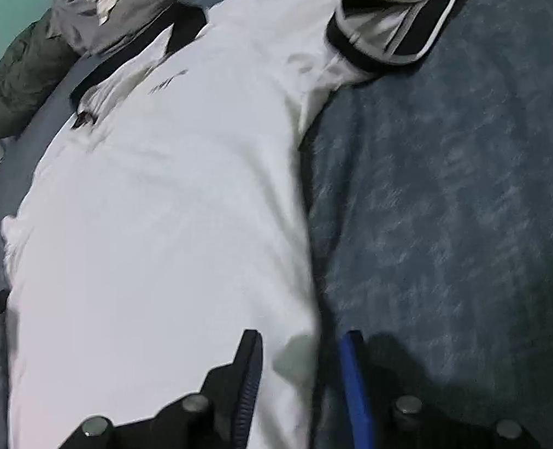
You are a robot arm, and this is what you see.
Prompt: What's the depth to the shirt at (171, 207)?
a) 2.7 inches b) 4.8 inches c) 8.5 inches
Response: c

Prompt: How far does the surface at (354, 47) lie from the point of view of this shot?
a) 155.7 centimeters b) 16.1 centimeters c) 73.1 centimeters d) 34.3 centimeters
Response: b

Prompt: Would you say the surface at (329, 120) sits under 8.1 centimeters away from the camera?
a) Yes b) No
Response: b

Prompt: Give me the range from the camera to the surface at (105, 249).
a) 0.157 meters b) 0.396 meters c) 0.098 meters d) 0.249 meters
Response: d

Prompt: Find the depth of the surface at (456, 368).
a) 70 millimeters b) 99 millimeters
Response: b

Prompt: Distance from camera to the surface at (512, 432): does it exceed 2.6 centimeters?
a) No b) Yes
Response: b

